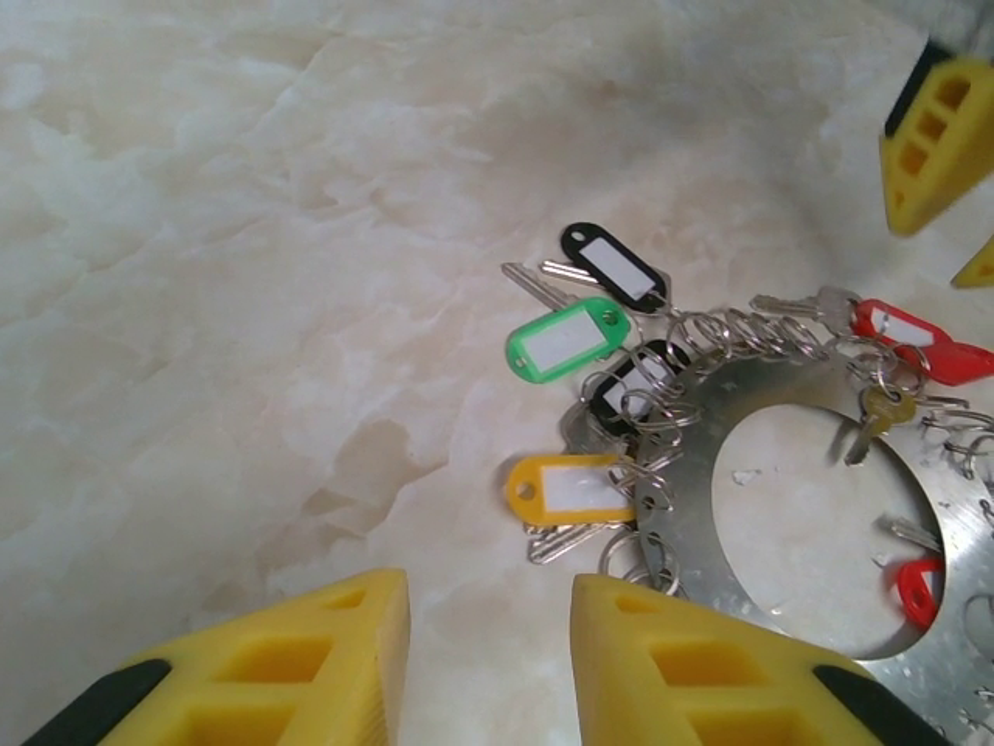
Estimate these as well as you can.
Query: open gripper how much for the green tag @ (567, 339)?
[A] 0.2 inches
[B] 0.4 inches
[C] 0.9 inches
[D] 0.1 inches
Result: [C]
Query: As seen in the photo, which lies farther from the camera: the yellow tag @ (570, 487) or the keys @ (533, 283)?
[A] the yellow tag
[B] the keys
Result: [B]
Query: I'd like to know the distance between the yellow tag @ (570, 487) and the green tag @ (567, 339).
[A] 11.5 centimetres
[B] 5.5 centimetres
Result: [B]
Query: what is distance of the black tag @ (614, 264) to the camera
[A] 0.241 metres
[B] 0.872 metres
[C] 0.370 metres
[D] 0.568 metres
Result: [A]
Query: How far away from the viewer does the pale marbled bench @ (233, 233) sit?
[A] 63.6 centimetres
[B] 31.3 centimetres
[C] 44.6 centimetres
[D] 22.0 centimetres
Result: [D]
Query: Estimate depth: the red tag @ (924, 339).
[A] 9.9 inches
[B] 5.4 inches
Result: [A]
